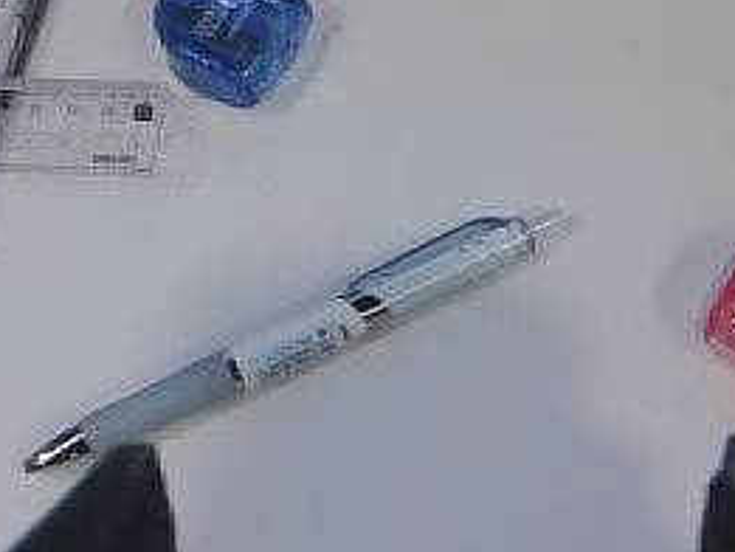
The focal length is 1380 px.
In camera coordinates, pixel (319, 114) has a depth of 15.3 inches.
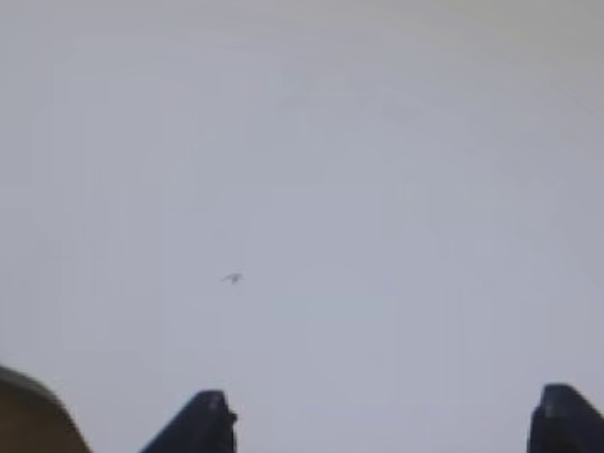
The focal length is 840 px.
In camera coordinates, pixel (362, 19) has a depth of 18.8 inches.
